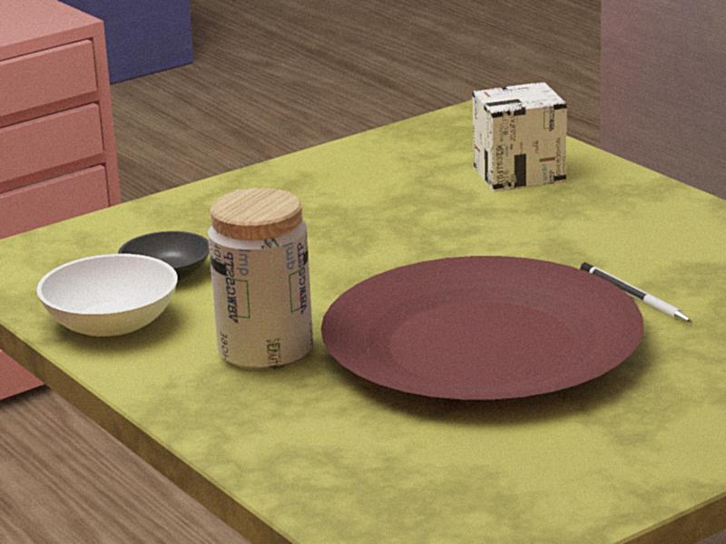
what's the real distance the pen at <638, 294> to the bowl at <171, 249>
(Unit: meters) A rough figure will do. Number only.
0.4
how far away is the jar at <260, 278> from the box at <519, 136>
(Unit: meters) A rough figure will do. Number only.
0.4
does the pen at <638, 294> sit closer to the lens than the spot at pixel <191, 511> does
Yes or no?
Yes.
camera to the box at <519, 136> distance pls
(Unit: meters) A rough figure will do. Number only.
1.8
